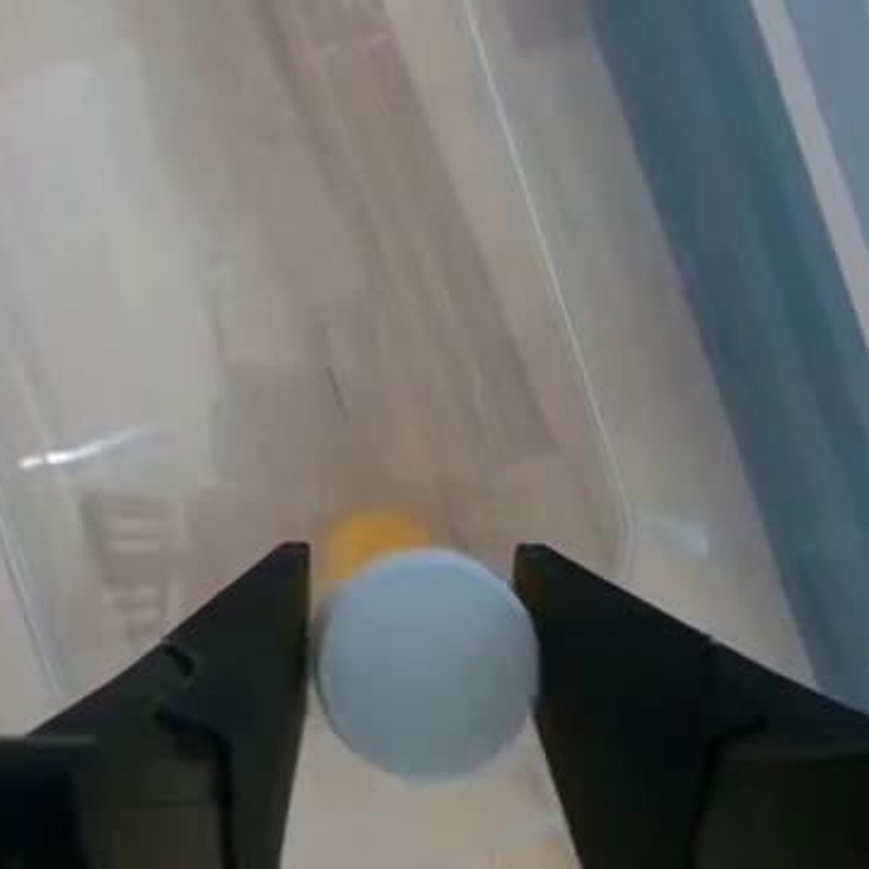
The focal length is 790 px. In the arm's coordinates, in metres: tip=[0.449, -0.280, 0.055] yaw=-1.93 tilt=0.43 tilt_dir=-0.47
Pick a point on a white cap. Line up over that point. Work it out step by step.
White cap: at (423, 657)
Spot straight below the gripper: (424, 573)
Offset right in the image ≈ -0.004 m
Offset up in the image ≈ -0.007 m
Image right, in the arm's axes = (cos(yaw), sin(yaw)) = (cos(-1.93), sin(-1.93)) = (-0.352, -0.936)
Image up, in the arm's axes = (-sin(yaw), cos(yaw)) = (0.936, -0.352)
Move = offset right × image right + offset up × image up = -0.004 × (-0.352, -0.936) + (-0.007) × (0.936, -0.352) = (-0.005, 0.006) m
New position = tip + move = (0.449, -0.280) + (-0.005, 0.006) = (0.444, -0.274) m
Length of the move = √((-0.005)² + 0.006²) = 0.008 m
Lined up before moving (within 0.02 m)? 0.008 < 0.02, so yes
